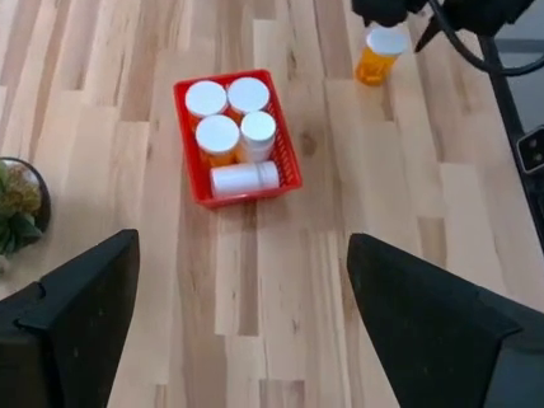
Q: Were the wrist camera rolled upside down about its lens axis, would the orange-bodied bottle at pixel (385,41) show up to the left or right of the cap at pixel (216,130)?
A: left
Q: Counting the cap at pixel (216,130) and the orange-bodied bottle at pixel (385,41), how many lie further left in the image than the orange-bodied bottle at pixel (385,41): one or none?
A: one
